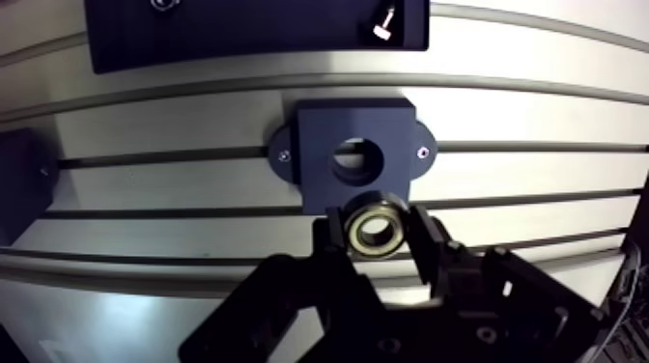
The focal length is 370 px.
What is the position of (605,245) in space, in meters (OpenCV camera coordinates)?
(0.330, 0.068, 0.314)

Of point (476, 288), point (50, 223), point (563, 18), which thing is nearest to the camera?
point (476, 288)

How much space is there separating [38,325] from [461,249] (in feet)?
1.576

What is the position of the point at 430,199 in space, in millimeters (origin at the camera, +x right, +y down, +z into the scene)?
(95, 11, 283)

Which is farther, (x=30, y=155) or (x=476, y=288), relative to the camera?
(x=30, y=155)

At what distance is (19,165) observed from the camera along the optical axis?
0.234 m

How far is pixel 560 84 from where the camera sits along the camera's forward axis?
0.789 feet

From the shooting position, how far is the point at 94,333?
0.346m

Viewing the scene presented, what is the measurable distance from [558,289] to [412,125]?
0.485ft

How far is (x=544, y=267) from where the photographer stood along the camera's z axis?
1.028ft

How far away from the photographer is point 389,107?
0.737 ft

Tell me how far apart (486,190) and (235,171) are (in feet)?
0.656

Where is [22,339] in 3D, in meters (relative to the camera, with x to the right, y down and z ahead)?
(-0.401, 0.215, 0.368)

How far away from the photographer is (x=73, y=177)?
0.270m

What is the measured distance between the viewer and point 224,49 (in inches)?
8.75

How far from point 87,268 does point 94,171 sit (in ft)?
0.387

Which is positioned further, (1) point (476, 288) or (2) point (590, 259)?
(2) point (590, 259)

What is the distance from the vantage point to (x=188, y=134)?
0.838 ft

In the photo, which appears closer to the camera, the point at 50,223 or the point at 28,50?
the point at 28,50

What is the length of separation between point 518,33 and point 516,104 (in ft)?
0.180

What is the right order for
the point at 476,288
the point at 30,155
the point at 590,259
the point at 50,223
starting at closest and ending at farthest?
the point at 476,288, the point at 30,155, the point at 50,223, the point at 590,259

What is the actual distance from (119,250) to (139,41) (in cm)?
19.0

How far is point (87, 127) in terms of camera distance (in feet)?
0.822
